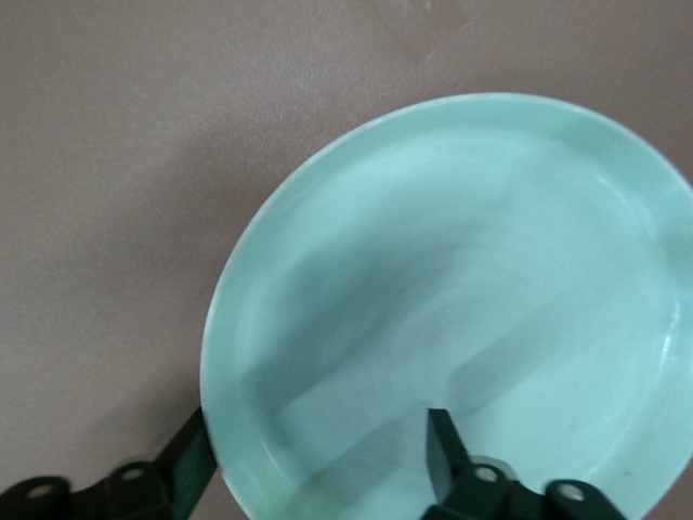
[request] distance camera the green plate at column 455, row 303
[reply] 15 cm
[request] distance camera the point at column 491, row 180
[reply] 14 cm
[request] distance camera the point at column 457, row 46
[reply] 13 cm
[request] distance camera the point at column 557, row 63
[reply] 14 cm
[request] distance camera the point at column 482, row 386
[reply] 16 cm
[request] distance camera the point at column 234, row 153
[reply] 13 cm
